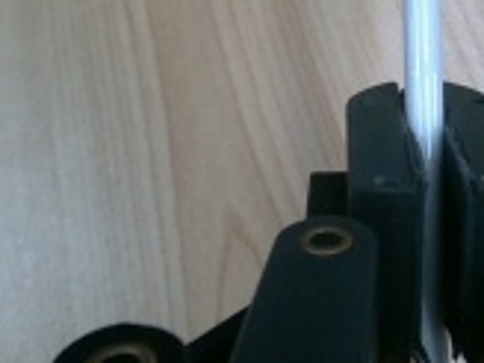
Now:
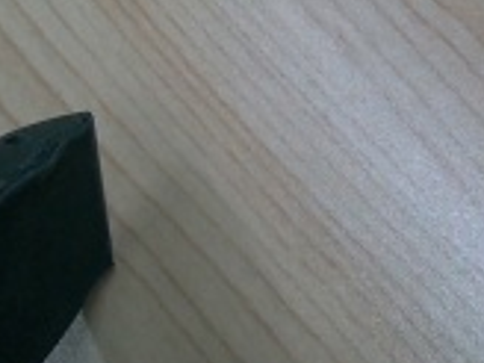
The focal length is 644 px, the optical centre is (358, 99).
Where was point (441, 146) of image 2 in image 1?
out of view
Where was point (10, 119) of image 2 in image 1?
[260, 264]
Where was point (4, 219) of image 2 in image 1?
on the gripper
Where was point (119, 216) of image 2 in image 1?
out of view
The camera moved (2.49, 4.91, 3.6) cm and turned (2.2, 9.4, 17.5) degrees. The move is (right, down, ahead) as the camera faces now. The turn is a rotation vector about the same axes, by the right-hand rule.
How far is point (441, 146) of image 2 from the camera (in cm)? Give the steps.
Same point in image 1: out of view, so can't triangulate
Depth by eye: about 10.4 cm
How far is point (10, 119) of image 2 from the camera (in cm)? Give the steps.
Same point in image 1: (260, 264)
Lens distortion: small
With the camera's turn undone = (260, 264) rotated by (-2.2, -9.4, -17.5) degrees = (210, 336)
Disparity in y = 336 - 119 = 217 px
Pixels from centre = 336 - 99 = 237 px
Depth = (focal length * move down - pixels from centre * move ahead) / disparity = (644 * 4.91 - 237 * 3.6) / 217 = (3162.04 - 853.2) / 217 = 2308.84 / 217 = 10.6 cm
